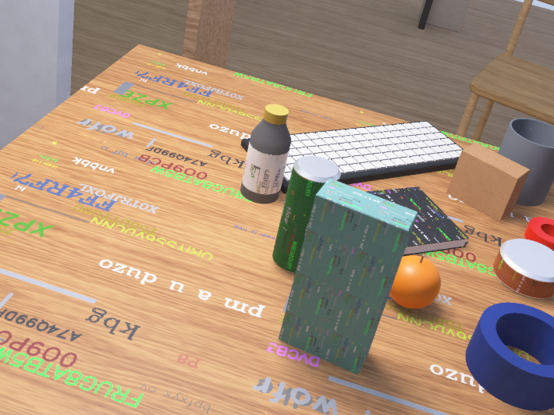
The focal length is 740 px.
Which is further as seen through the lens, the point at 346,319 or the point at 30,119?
the point at 30,119

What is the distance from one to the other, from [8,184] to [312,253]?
41.8 cm

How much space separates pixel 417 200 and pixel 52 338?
20.93 inches

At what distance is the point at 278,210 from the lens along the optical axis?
96.3cm

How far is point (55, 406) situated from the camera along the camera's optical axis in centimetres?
64.2

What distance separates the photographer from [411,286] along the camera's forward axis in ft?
2.661

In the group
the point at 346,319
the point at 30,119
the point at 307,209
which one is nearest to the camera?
the point at 346,319

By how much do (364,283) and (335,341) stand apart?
0.080 metres

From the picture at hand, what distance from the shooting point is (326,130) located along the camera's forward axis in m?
1.149

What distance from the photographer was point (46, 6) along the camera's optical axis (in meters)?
1.788

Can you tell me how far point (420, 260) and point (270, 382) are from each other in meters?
0.228

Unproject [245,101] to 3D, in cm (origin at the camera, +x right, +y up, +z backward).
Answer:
(-5.2, 17.4, -121.1)

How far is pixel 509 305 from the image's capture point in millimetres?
805

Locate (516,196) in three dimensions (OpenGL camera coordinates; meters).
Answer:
(0.341, 0.015, -1.048)

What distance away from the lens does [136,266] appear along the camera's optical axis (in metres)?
0.816

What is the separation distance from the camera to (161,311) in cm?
76.5

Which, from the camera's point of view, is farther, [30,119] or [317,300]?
[30,119]

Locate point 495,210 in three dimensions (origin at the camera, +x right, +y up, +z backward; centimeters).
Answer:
(30.9, -0.4, -104.2)

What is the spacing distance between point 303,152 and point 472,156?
9.41 inches

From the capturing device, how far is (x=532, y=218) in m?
1.072

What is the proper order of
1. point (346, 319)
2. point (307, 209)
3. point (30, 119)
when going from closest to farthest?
point (346, 319) < point (307, 209) < point (30, 119)

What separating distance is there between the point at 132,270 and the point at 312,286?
0.707 feet
